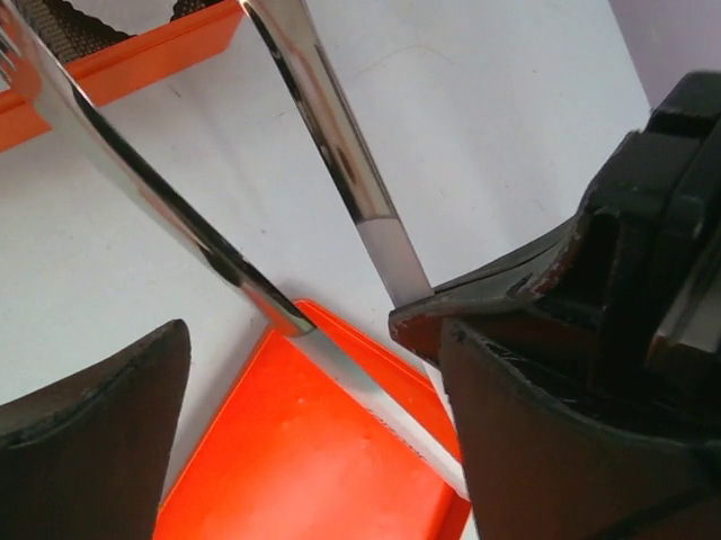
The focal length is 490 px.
Query: Which object lies further away from the lens, the spot at (611, 140) or the spot at (415, 177)? Return JSON.
Result: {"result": "spot at (611, 140)"}
Query: please estimate depth for the spot at (442, 302)
(in cm) Return JSON.
Result: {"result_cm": 15.9}
Query: how far behind the spot at (632, 371), depth-wise, is the spot at (135, 135) in cm? Return JSON.
Result: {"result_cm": 17.7}
Query: Give me the depth of the spot at (286, 385). (in cm) Return JSON.
Result: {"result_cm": 30.7}
Query: Is the spot at (513, 336) less than 23 cm out from the lens? Return JSON.
Result: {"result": true}
